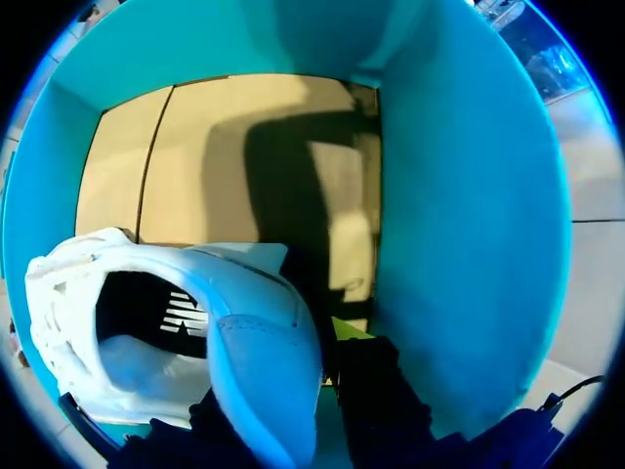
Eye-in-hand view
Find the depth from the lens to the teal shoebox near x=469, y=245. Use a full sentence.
The estimated depth of the teal shoebox near x=469, y=245 from the camera is 6 centimetres.
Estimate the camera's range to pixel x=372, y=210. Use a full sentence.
From where the picture was taken, pixel x=372, y=210 is about 16 centimetres away.
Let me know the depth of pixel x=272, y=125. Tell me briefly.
Pixel x=272, y=125 appears at a camera distance of 15 centimetres.
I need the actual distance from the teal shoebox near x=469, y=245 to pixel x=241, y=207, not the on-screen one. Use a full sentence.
The actual distance between the teal shoebox near x=469, y=245 and pixel x=241, y=207 is close to 14 centimetres.
